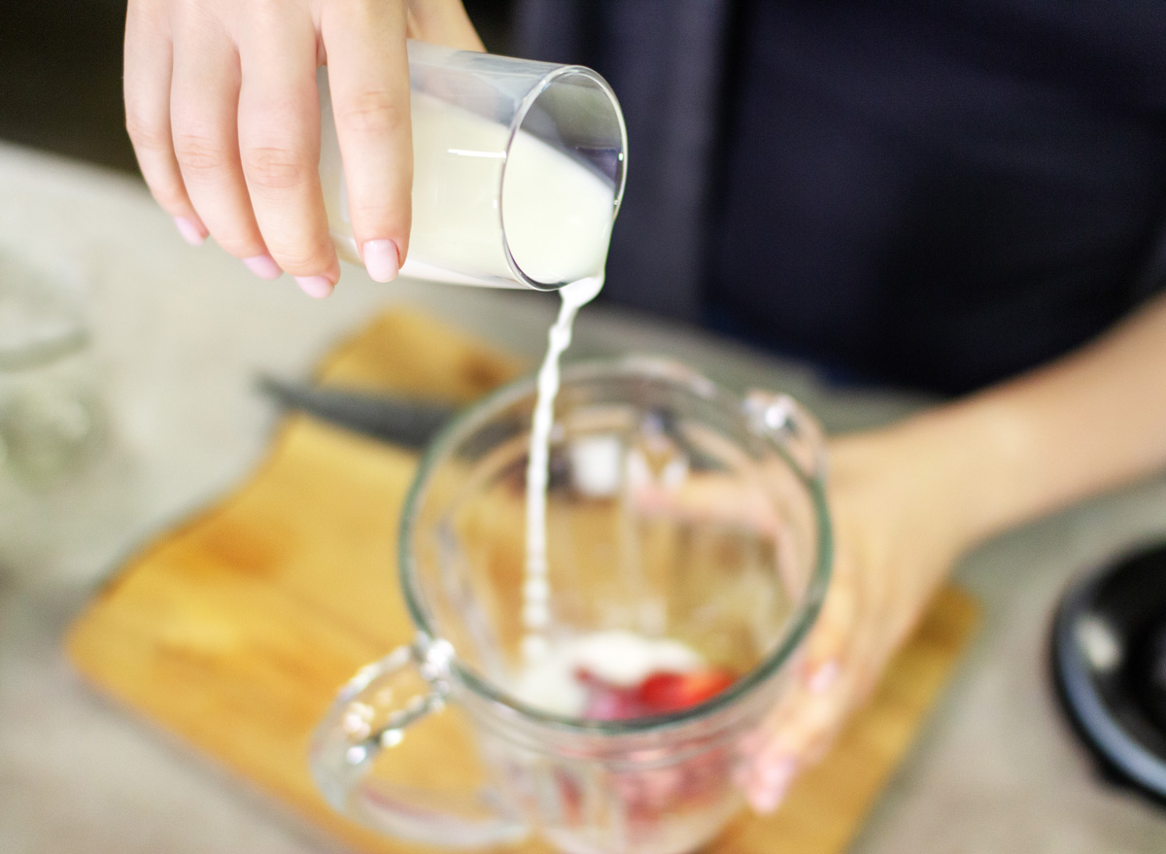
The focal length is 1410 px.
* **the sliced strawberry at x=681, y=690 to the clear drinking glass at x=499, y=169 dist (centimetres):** 20.3
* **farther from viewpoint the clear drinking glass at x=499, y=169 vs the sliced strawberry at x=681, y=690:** sliced strawberry
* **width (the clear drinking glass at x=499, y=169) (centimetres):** 6.2
